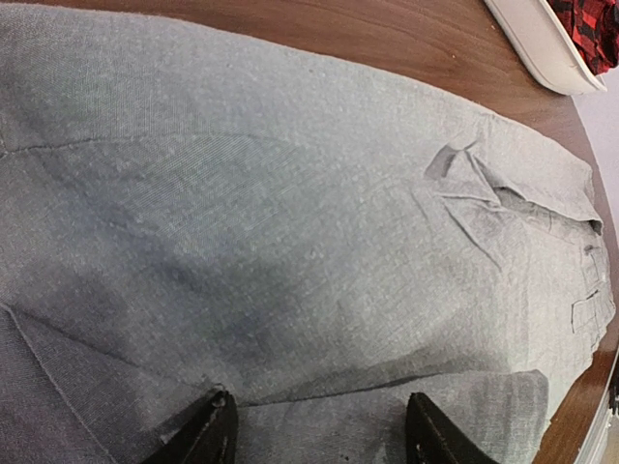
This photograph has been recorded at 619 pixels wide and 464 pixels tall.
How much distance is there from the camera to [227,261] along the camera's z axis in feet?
0.31

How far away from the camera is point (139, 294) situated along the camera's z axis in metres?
0.08

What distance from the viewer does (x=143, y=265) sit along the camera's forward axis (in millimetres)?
86

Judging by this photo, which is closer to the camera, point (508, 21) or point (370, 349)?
point (370, 349)

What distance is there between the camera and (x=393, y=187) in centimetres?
12.7

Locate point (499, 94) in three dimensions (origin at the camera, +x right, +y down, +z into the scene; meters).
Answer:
(0.174, -0.141, 0.256)

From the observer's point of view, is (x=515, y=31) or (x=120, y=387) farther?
(x=515, y=31)

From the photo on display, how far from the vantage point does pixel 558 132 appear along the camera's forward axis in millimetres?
344

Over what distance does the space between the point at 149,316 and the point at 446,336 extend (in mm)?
113

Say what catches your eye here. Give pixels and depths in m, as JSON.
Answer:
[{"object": "cloth", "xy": [291, 222], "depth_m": 0.104}]

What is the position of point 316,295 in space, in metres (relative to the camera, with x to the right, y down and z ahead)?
(0.000, 0.017, 0.105)

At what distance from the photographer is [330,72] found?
12.7 centimetres

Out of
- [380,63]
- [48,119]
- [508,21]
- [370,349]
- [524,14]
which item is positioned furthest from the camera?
[508,21]

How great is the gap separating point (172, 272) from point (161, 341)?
0.83 inches

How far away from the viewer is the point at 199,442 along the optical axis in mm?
64

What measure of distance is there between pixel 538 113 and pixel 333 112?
0.34 m

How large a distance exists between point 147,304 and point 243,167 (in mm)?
51

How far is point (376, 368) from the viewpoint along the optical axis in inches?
4.45
